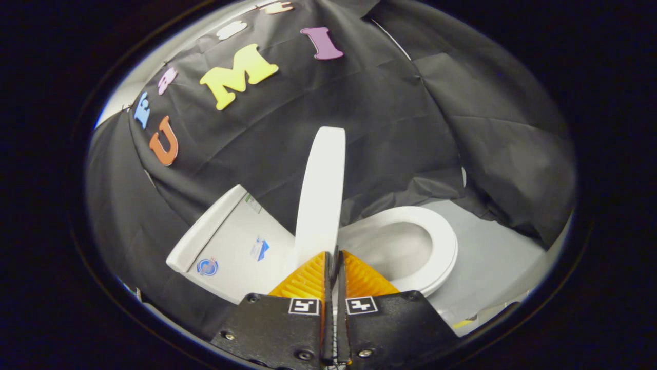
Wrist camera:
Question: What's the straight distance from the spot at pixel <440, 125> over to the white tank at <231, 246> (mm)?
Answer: Best guess: 1060 mm.

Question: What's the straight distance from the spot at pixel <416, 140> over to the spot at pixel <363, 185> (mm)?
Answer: Best guess: 457 mm.

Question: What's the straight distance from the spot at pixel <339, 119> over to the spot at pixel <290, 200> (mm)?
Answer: Best guess: 619 mm.

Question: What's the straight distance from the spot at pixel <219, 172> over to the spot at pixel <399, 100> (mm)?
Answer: Best guess: 1107 mm.

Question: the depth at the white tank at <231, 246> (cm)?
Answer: Around 31.3 cm.

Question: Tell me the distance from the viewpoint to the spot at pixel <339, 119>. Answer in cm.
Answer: Maybe 79.5 cm.

